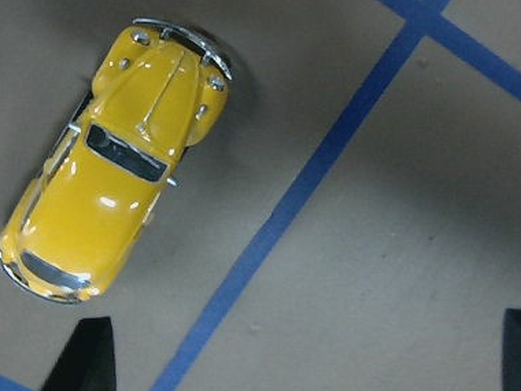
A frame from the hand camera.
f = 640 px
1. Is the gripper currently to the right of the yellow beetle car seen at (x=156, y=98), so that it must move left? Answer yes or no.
Yes
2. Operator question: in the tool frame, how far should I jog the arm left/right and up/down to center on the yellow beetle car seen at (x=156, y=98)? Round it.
Left by 5 cm, up by 5 cm.
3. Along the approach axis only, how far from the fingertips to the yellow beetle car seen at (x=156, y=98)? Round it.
Roughly 8 cm.
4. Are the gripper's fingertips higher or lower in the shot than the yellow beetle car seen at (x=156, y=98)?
Lower.
